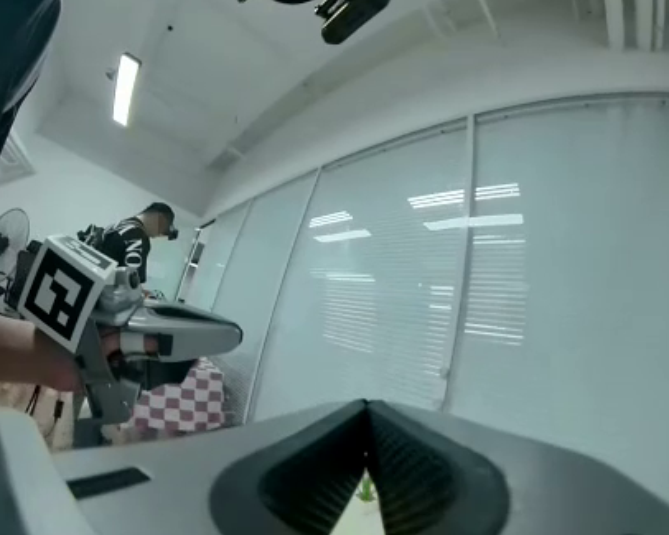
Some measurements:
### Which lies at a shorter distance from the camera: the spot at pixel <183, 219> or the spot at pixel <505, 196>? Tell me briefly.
The spot at pixel <505, 196> is closer to the camera.

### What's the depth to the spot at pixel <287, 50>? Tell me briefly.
About 1648 mm from the camera.

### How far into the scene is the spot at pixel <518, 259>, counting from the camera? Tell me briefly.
677 mm from the camera.

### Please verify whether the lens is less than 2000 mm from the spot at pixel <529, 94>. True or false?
True

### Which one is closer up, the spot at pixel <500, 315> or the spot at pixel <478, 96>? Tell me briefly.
The nearer one is the spot at pixel <500, 315>.

